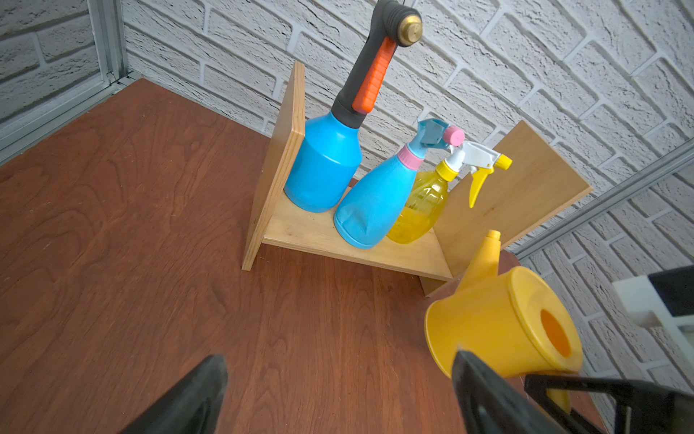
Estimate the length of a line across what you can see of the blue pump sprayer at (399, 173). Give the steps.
True size: about 19.1 cm
Edges: (345, 240), (443, 121)
Size in pixels = sqrt((443 - 345)^2 + (240 - 121)^2) = 154 px
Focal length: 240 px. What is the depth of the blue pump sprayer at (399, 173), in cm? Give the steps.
Depth = focal length * true size / size in pixels = 240 * 19.1 / 154 = 29.8 cm
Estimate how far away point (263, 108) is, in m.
0.554
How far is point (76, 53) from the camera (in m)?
0.424
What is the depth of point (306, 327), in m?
0.345
